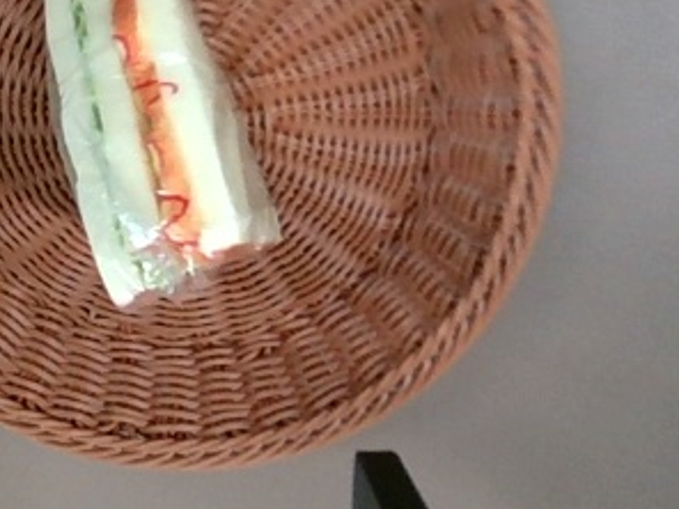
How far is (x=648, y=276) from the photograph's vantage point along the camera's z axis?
0.436 m

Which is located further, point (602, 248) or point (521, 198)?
point (602, 248)

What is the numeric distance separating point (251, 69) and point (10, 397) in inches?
6.87

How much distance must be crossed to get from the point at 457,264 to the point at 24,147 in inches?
7.44

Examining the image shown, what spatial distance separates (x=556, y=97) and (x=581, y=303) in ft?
0.444

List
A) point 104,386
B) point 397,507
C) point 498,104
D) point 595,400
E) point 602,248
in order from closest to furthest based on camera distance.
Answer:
point 397,507, point 498,104, point 104,386, point 602,248, point 595,400

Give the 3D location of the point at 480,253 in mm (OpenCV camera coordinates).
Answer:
(54, -1, 365)

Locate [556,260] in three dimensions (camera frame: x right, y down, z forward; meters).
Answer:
(0.097, 0.001, 0.429)

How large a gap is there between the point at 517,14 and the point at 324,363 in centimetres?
16.9

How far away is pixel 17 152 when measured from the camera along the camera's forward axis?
36.6 centimetres

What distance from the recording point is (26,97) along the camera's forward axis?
0.356 metres

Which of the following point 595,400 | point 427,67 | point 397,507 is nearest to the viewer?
point 397,507

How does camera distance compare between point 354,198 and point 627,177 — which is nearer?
point 354,198

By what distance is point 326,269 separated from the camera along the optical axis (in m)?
0.403

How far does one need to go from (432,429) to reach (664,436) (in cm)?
11.4

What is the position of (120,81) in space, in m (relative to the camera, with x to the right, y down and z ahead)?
(-0.075, -0.060, 0.296)

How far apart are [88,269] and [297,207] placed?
0.098 m

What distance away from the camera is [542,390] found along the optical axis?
457mm

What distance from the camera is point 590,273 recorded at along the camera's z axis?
0.433 metres

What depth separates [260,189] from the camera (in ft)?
1.089

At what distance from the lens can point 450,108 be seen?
1.212ft

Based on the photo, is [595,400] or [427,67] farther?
[595,400]

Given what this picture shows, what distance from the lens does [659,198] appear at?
42.1 cm
